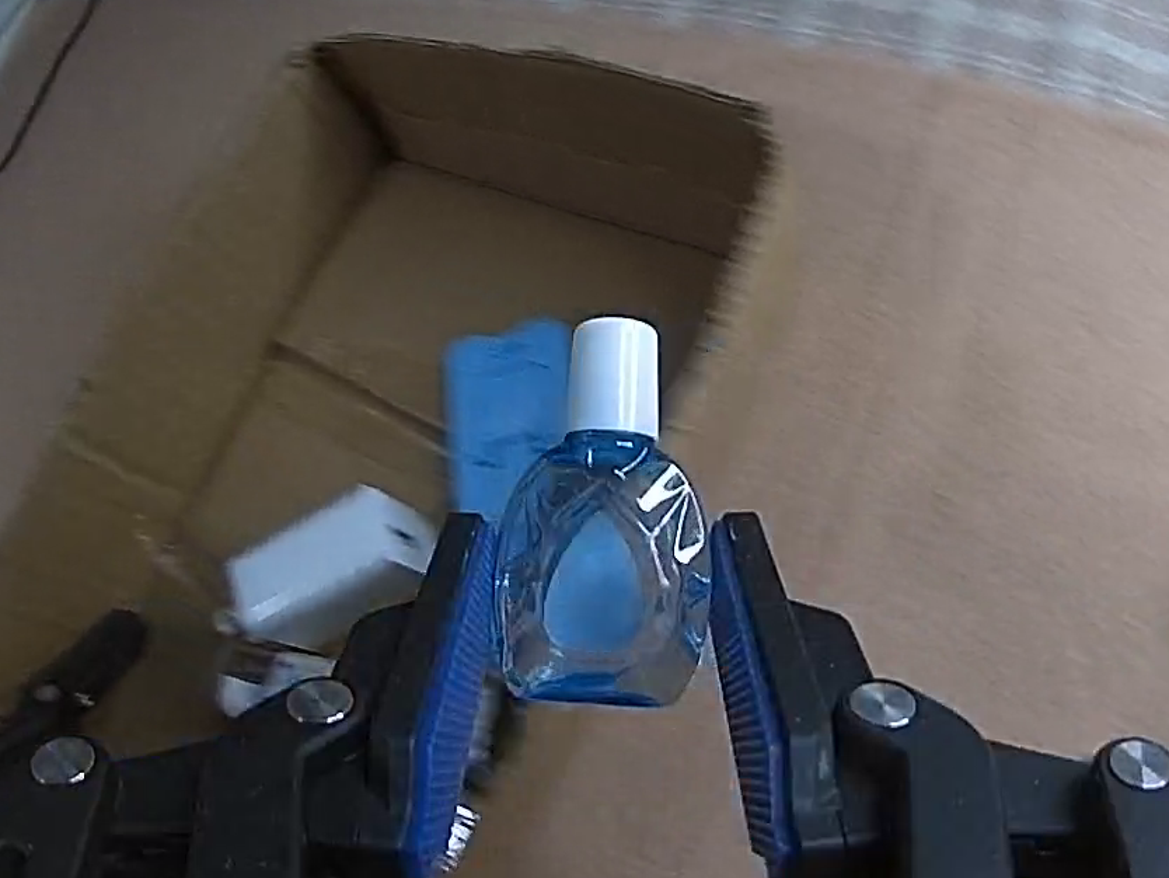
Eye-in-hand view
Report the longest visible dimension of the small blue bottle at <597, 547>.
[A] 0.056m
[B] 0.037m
A
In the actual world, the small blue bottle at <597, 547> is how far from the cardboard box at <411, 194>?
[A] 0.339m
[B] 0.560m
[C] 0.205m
C
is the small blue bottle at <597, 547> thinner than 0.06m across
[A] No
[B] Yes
B
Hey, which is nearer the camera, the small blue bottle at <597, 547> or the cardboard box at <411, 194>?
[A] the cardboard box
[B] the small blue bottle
B
